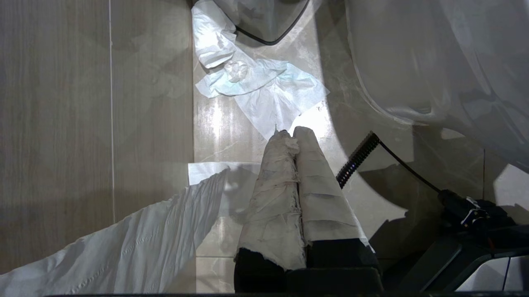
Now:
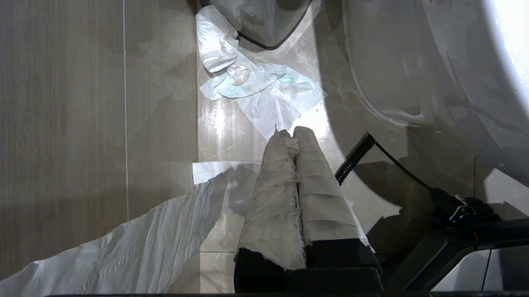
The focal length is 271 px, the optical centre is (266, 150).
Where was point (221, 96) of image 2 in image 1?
[218, 94]
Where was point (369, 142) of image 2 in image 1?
[373, 141]
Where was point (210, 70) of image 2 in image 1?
[207, 66]
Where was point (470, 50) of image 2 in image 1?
[497, 32]
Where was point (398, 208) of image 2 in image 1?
[404, 210]
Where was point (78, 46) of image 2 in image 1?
[53, 32]
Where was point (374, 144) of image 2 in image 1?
[379, 144]
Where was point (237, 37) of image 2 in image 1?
[235, 31]
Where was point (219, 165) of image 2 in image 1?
[216, 166]
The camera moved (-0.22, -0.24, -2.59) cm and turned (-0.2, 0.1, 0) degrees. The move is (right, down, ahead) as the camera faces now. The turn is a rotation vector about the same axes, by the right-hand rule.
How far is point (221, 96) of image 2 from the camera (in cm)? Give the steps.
In image 1: (218, 94)
Lens distortion: small
With the camera's turn undone = (218, 94) rotated by (0.2, -0.1, 0) degrees = (217, 93)
Parallax in x = 217 - 221 = -4 px, too small to triangulate
Depth by eye: about 58.6 cm
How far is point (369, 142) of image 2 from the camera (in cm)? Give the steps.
In image 1: (373, 141)
Lens distortion: small
With the camera's turn undone = (373, 141) rotated by (0.2, -0.1, 0) degrees = (372, 140)
Parallax in x = 372 - 369 = 3 px, too small to triangulate
Depth by eye: about 58.0 cm
